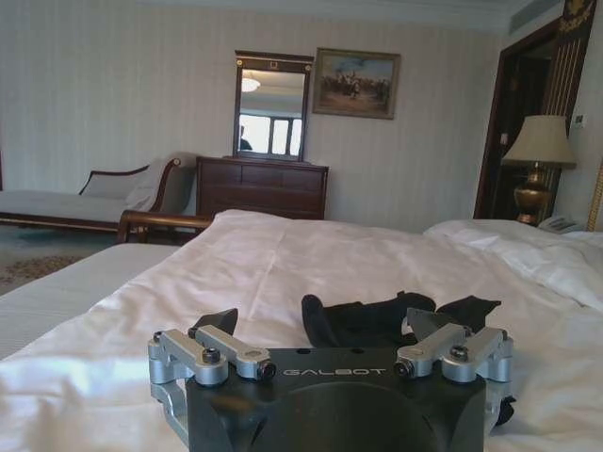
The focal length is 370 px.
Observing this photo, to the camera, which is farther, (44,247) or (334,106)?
(334,106)

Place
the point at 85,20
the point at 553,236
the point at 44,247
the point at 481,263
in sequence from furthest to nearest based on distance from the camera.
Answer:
the point at 85,20
the point at 44,247
the point at 553,236
the point at 481,263

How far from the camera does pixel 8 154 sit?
3.72 meters

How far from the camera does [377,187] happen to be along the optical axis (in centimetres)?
378.6

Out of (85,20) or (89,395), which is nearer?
(89,395)

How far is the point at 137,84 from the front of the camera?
3602 mm

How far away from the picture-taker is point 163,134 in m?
3.69

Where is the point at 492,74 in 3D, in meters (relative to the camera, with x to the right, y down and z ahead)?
(1.839, -1.517, 3.598)

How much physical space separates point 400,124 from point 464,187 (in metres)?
0.93

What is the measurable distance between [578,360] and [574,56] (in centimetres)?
276.3

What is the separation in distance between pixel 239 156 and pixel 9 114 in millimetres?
2327

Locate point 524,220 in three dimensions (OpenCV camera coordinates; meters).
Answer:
(1.494, -0.062, 2.501)

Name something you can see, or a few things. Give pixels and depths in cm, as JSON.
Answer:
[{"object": "T-shirt", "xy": [366, 320], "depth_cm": 61.6}]

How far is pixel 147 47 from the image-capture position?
3543 millimetres

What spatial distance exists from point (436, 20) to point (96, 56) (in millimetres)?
3288

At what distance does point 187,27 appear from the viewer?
3514mm

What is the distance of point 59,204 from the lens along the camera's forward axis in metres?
3.14

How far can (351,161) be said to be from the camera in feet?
12.27
